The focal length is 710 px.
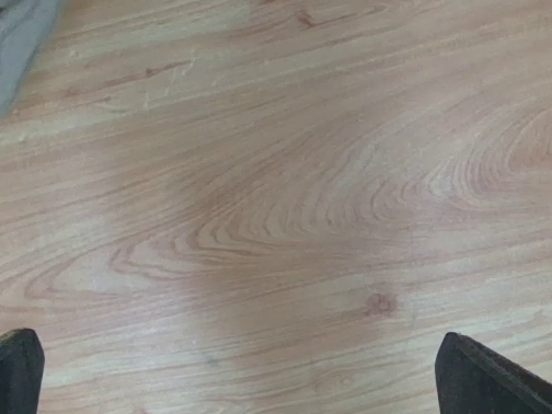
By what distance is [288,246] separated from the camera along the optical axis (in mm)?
350

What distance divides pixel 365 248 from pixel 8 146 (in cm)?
17.8

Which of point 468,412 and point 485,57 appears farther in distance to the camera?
point 485,57

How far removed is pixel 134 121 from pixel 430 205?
0.491 ft

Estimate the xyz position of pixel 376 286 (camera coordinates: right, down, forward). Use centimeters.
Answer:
(5.0, 4.0, 35.7)

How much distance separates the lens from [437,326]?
14.27 inches

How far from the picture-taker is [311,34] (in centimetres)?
34.1

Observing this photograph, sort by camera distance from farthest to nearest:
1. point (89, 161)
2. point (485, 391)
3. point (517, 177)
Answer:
1. point (517, 177)
2. point (89, 161)
3. point (485, 391)

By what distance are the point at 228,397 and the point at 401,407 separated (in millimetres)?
90

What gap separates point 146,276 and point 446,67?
17.6cm

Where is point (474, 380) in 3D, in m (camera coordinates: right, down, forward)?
(0.035, 0.031, 0.126)

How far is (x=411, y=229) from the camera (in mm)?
356

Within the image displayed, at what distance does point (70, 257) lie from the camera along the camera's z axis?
0.338m

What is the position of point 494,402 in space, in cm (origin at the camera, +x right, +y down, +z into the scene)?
(3.6, 3.2, 11.6)

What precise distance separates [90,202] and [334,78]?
0.426 ft

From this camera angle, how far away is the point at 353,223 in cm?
35.2

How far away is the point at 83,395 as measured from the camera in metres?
0.345

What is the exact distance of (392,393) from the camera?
0.364 metres

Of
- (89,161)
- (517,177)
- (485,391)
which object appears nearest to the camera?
(485,391)

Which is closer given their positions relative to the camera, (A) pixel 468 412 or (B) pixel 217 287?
(A) pixel 468 412

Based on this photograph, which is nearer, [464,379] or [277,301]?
[464,379]

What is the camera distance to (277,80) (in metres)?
0.341

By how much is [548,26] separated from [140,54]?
194 millimetres
